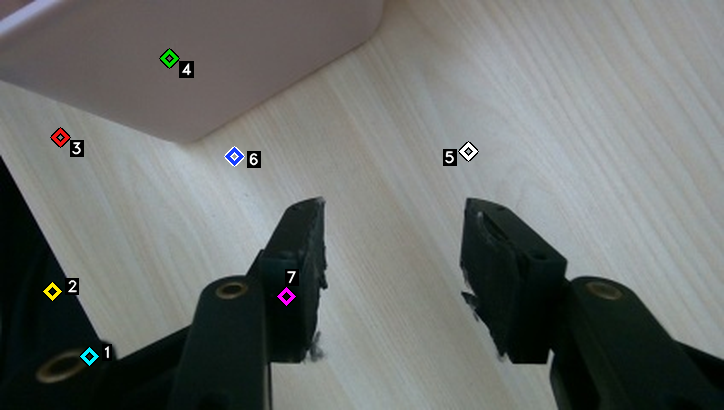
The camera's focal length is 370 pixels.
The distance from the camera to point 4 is 13cm.
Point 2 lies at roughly 21cm from the camera.
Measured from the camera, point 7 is 7cm away.
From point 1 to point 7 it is 3cm.
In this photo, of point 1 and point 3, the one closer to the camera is point 1.
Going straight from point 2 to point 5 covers 25cm.
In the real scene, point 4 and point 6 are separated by 8cm, point to point.
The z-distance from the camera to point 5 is 21cm.
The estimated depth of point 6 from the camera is 21cm.
